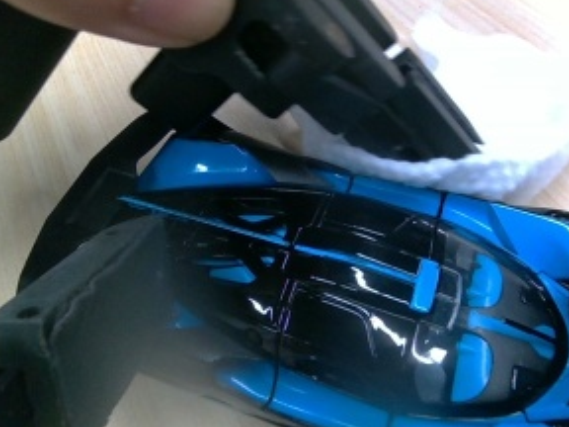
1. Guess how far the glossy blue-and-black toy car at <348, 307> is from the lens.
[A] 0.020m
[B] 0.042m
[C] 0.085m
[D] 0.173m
C
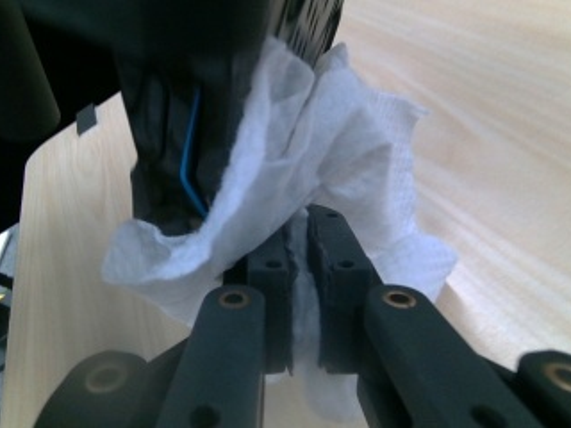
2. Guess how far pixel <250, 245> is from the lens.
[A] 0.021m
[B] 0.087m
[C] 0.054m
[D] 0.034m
B
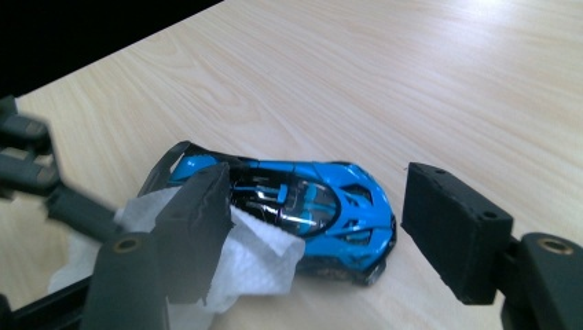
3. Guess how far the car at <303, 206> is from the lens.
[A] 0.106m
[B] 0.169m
B
